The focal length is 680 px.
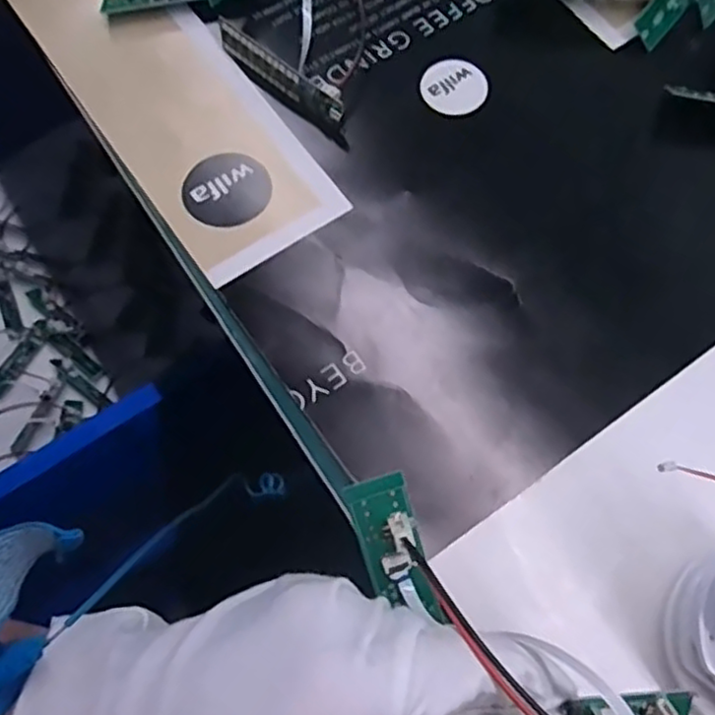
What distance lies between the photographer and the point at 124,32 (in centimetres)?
38.6

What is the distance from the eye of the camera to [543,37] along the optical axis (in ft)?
1.200

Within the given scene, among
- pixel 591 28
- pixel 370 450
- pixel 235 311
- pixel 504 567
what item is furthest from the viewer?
pixel 591 28

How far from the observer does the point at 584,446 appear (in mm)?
272

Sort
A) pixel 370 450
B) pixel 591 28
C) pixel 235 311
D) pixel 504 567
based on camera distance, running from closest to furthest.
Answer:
1. pixel 504 567
2. pixel 370 450
3. pixel 235 311
4. pixel 591 28

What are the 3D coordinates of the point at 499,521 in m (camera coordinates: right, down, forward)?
(0.056, 0.064, 0.259)

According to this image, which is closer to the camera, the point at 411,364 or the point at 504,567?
the point at 504,567

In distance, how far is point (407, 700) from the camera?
5.56 inches

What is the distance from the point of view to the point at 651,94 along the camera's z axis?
349 mm

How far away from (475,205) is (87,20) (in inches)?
9.15

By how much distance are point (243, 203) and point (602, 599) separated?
0.780ft

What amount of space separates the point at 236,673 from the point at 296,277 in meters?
0.195

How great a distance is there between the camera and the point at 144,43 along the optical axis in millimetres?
387

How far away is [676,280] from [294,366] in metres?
0.175

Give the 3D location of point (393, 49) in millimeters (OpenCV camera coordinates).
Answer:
(19, -160, 368)

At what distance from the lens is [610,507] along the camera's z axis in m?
0.262

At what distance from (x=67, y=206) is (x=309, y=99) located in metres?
0.482

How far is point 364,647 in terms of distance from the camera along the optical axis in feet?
0.481

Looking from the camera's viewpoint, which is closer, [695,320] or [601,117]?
[695,320]

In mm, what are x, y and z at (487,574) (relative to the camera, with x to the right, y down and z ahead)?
(50, 83, 252)

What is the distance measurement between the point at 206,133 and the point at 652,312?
0.773ft

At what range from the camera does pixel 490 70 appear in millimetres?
358
